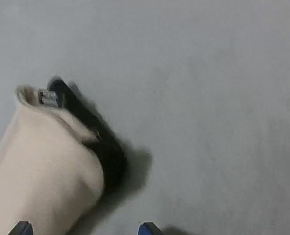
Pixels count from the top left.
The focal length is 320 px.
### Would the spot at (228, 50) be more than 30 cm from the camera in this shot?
nope

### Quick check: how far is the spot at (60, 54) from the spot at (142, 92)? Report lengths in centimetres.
14.9 cm

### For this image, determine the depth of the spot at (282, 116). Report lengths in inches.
6.5 in

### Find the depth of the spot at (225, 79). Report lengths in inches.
7.8 in

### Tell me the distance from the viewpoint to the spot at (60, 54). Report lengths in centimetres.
34.8 cm

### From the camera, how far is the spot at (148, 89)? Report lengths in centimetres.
23.8 cm

